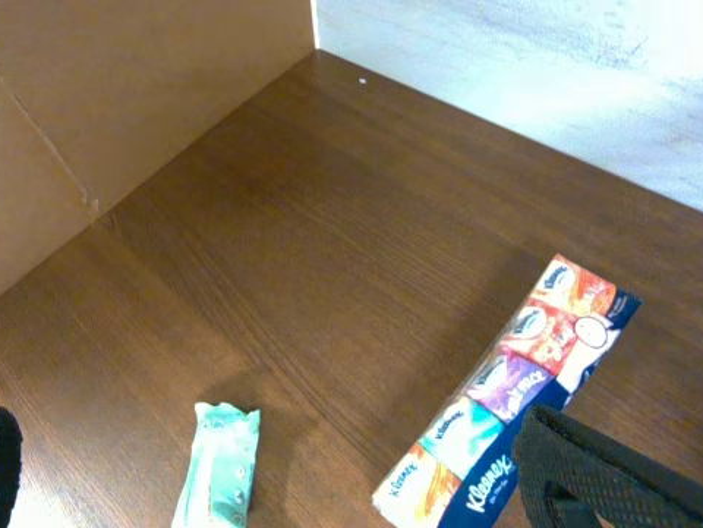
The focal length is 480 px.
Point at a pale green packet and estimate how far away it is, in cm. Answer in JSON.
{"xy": [218, 483], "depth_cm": 38.2}
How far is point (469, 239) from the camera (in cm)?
51.1
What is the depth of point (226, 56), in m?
0.624
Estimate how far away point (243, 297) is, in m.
0.518
